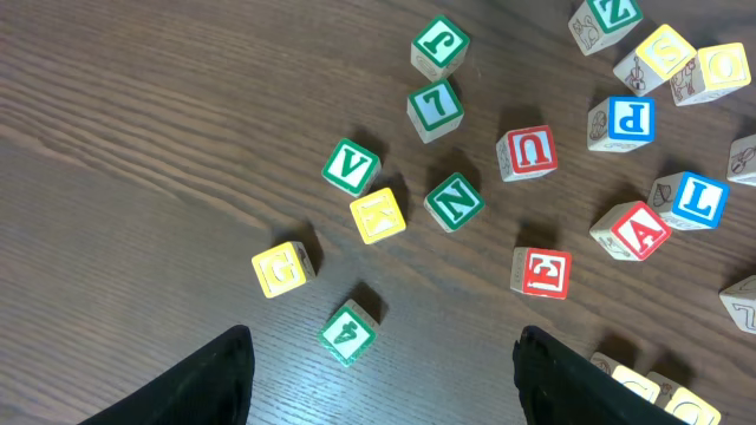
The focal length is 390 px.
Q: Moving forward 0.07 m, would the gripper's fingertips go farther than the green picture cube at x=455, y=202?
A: no
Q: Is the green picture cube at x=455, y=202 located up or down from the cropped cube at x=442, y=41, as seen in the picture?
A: down
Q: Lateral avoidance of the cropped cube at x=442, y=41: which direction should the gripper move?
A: left
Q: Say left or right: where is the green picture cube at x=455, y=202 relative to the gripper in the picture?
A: right
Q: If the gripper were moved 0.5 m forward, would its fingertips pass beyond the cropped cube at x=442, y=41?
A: yes
